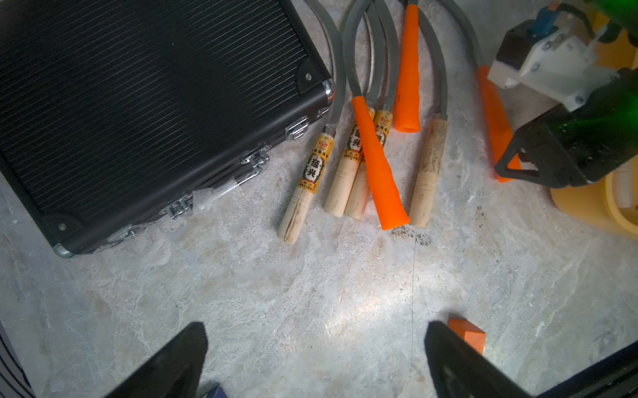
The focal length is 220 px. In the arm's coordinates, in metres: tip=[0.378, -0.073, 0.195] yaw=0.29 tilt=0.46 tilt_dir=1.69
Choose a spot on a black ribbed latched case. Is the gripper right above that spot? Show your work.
Black ribbed latched case: pixel (147, 92)
Going straight down, the gripper lands at: (302, 243)
Gap right in the picture ≈ -0.141 m
Gap up in the picture ≈ 0.143 m
Picture right, in the arm's axes = (cos(yaw), sin(yaw)) = (cos(0.29), sin(0.29)) = (0.958, 0.286)
Picture up, in the arm's axes = (-sin(yaw), cos(yaw)) = (-0.286, 0.958)
Move = gap right · picture right + gap up · picture up = -0.141 · (0.958, 0.286) + 0.143 · (-0.286, 0.958) = (-0.176, 0.097) m
Target = tip + move = (0.378, -0.073) + (-0.176, 0.097) = (0.202, 0.024) m
Length of the move = √((-0.176)² + 0.097²) = 0.201 m
Lined up (within 0.02 m)? 0.201 ≥ 0.02, so no
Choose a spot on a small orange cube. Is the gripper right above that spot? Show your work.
Small orange cube: pixel (464, 328)
Going straight down, the gripper lands at: (302, 243)
Gap right in the picture ≈ 0.202 m
Gap up in the picture ≈ -0.102 m
Picture right, in the arm's axes = (cos(yaw), sin(yaw)) = (cos(0.29), sin(0.29)) = (0.958, 0.286)
Picture up, in the arm's axes = (-sin(yaw), cos(yaw)) = (-0.286, 0.958)
Move = gap right · picture right + gap up · picture up = 0.202 · (0.958, 0.286) + (-0.102) · (-0.286, 0.958) = (0.223, -0.040) m
Target = tip + move = (0.378, -0.073) + (0.223, -0.040) = (0.601, -0.113) m
Length of the move = √(0.223² + (-0.040)²) = 0.227 m
Lined up (within 0.02 m)? 0.227 ≥ 0.02, so no
